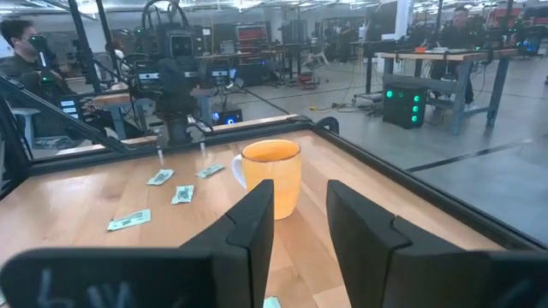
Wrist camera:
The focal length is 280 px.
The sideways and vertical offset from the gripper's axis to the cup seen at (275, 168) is 0.4 in left and 3.7 in down.
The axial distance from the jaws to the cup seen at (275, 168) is 9.7 in.
